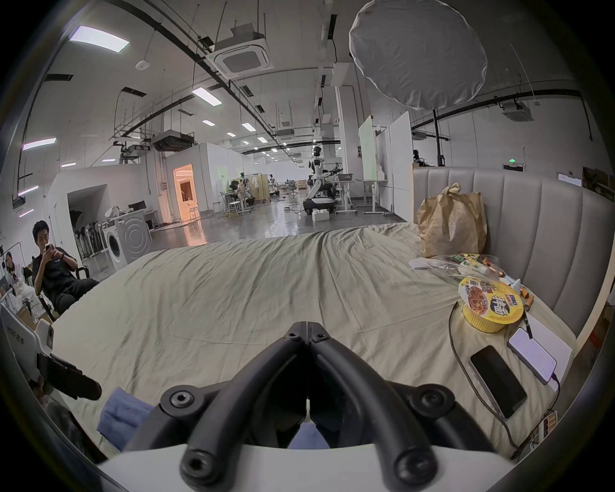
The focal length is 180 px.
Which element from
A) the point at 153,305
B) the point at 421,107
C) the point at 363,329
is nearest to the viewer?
the point at 363,329

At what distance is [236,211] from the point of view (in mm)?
5312

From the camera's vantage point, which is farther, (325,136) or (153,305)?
(325,136)

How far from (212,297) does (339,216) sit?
3.503m

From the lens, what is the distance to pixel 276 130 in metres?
6.678

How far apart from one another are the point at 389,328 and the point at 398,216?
3.317m

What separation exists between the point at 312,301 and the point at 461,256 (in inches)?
18.94

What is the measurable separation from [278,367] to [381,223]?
3.225 metres

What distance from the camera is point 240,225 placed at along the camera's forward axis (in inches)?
161.18

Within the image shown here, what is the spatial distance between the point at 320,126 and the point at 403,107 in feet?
11.462

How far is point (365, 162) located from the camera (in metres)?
3.911

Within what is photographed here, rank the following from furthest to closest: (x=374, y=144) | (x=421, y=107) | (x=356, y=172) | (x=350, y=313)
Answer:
(x=356, y=172) → (x=374, y=144) → (x=421, y=107) → (x=350, y=313)

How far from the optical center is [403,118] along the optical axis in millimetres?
2054

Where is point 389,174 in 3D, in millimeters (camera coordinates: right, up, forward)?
(1621, 1429, 3231)

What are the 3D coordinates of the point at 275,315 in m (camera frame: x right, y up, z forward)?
(-0.079, -0.168, 0.419)

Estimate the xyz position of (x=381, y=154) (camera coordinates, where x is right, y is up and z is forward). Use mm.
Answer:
(1602, 1992, 3430)

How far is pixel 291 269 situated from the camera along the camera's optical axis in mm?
645

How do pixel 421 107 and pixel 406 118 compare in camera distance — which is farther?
pixel 406 118

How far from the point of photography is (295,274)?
0.606 m

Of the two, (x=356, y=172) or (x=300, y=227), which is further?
(x=356, y=172)

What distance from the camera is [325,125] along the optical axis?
20.245 ft

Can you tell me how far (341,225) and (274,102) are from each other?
624.4cm

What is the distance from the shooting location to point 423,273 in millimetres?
503
